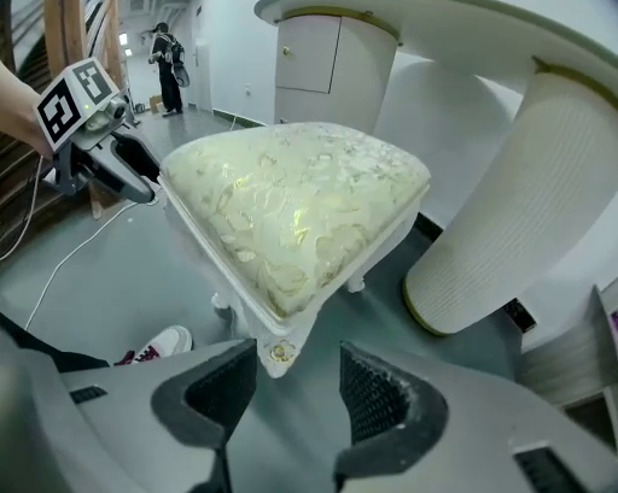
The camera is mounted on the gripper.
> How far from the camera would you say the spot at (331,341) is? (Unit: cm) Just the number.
47
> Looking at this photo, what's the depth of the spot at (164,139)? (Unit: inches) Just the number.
54
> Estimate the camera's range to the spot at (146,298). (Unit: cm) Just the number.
44
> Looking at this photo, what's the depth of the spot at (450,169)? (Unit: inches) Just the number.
26
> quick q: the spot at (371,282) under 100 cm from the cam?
yes
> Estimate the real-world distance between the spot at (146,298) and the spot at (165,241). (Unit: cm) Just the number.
24
